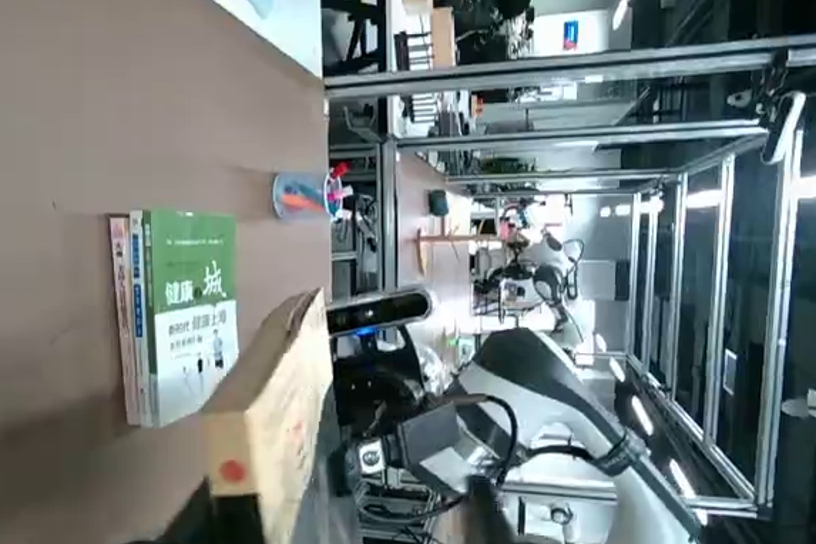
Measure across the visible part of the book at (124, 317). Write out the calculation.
Physical span ≈ 22.8 cm
Edge pixels: (119, 216), (130, 422)
Apparent span = √((130 − 119)² + (422 − 216)²) = 206 px
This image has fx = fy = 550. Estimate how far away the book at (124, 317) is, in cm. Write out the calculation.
Distance = focal length × physical span / apparent span = 550 × 22.8 / 206 = 60.9 cm
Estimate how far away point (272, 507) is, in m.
0.12
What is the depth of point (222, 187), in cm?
80.3
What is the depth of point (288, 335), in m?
0.16
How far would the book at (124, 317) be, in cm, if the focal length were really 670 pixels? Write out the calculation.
Distance = focal length × physical span / apparent span = 670 × 22.8 / 206 = 74.2 cm
